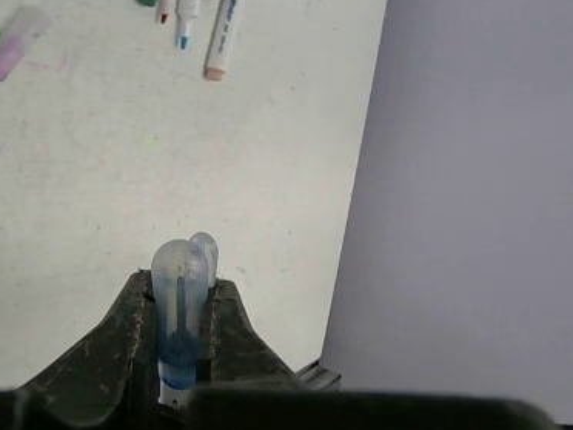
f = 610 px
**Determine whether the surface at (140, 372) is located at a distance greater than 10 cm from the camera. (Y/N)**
N

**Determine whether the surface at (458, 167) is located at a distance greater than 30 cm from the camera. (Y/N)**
Y

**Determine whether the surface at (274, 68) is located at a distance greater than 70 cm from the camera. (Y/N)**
N

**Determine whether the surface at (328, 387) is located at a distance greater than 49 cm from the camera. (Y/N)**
Y

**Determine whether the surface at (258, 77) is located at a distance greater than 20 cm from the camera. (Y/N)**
Y

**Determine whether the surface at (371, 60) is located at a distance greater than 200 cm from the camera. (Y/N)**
N

